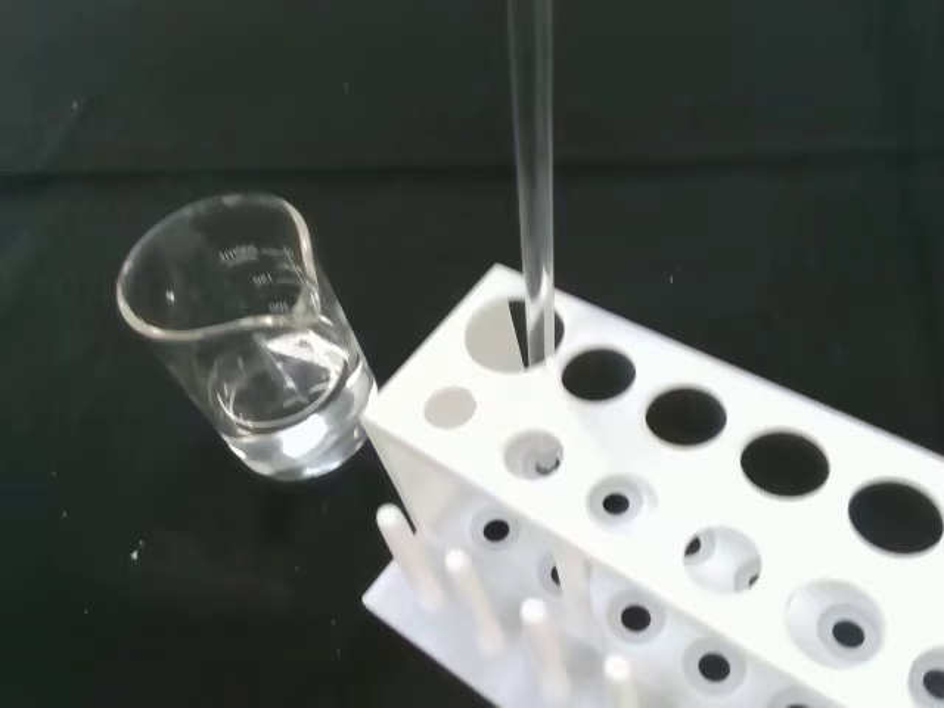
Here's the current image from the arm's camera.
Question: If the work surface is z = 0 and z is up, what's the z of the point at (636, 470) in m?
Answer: 0.089 m

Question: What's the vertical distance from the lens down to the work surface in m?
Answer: 0.301 m

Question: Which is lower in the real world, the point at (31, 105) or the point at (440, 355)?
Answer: The point at (31, 105)

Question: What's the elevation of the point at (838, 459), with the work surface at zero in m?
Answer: 0.090 m

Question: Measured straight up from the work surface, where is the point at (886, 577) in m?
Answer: 0.090 m

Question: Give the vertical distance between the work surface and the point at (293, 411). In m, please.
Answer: 0.042 m

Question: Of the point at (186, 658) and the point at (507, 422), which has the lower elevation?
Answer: The point at (186, 658)

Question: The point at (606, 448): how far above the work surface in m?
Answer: 0.089 m

